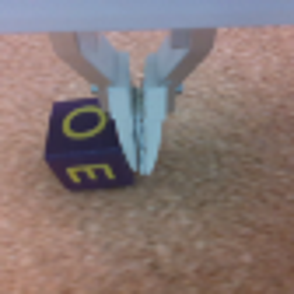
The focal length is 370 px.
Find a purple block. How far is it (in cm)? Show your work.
Position in the image: (85, 152)
Opposite edges: (47, 143), (117, 143)
Size in the image = 117 - 47 = 70 px
Real size ≈ 3.2 cm
Depth = focal length * real size / size in the image = 370 * 3.2 / 70 = 16.9 cm
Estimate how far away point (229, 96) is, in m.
0.22
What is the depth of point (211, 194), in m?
0.19
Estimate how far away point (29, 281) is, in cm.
16.9
